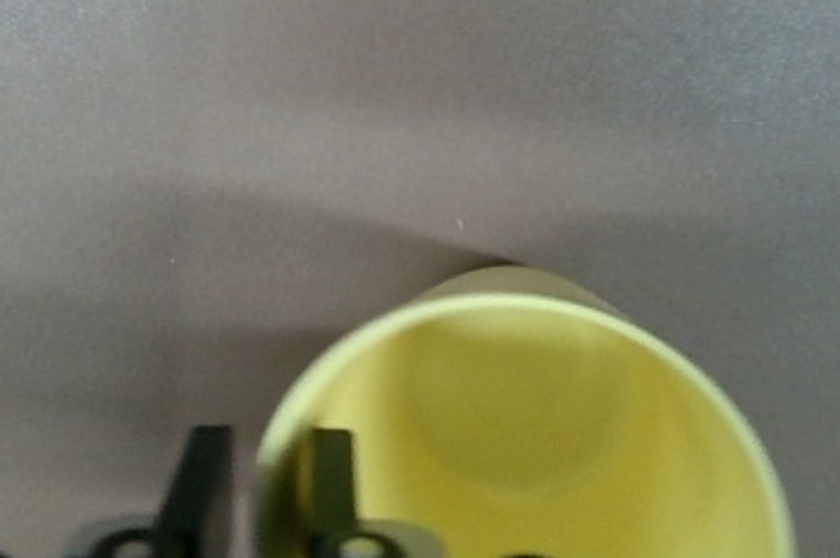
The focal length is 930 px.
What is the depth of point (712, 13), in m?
0.204
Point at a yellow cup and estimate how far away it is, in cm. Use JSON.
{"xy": [519, 420], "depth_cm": 20.7}
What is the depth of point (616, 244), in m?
0.213
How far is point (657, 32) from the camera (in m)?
0.204
